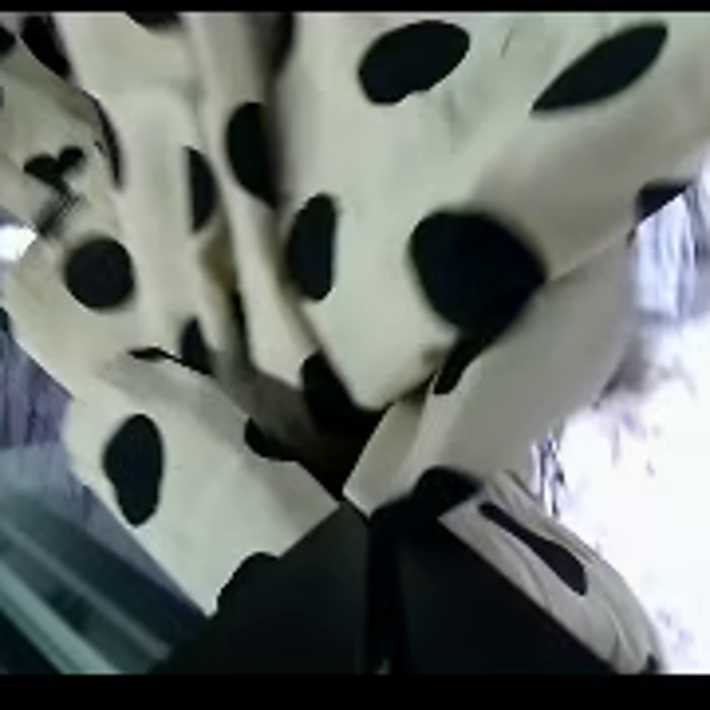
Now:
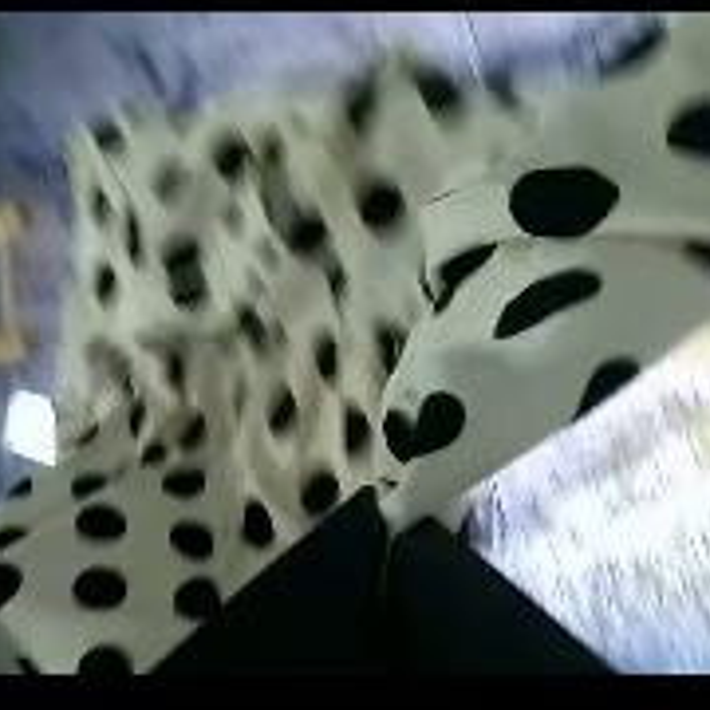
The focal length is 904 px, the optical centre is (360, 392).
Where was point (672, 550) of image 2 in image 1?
out of view
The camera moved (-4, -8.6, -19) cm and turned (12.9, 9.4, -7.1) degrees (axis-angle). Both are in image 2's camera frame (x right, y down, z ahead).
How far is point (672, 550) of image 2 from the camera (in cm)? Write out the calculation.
Match in image 1: out of view, so can't triangulate
Estimated depth ≈ 40.8 cm
